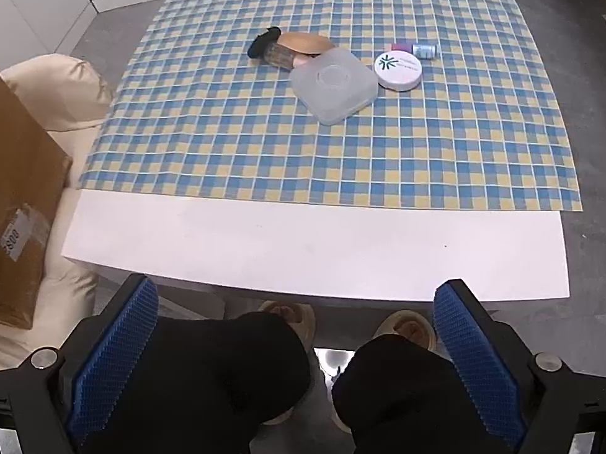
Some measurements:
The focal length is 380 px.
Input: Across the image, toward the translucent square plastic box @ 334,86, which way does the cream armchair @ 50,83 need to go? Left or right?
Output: right
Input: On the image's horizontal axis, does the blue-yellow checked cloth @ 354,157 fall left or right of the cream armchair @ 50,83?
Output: right
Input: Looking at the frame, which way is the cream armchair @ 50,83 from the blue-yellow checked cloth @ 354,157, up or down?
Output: up
